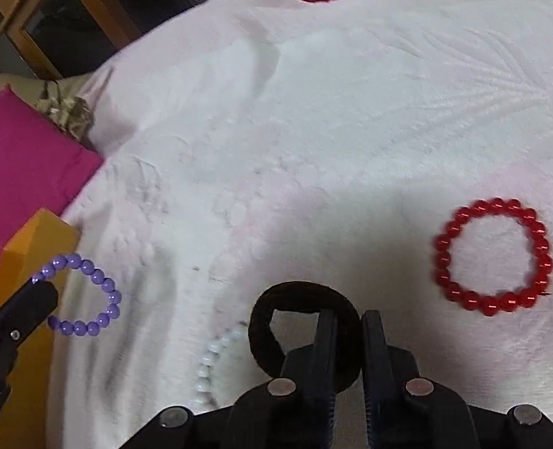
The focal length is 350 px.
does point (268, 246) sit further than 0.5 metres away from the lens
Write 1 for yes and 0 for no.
0

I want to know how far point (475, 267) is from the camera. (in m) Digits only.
0.145

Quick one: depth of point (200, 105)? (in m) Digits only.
0.435

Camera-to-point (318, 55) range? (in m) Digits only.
0.351

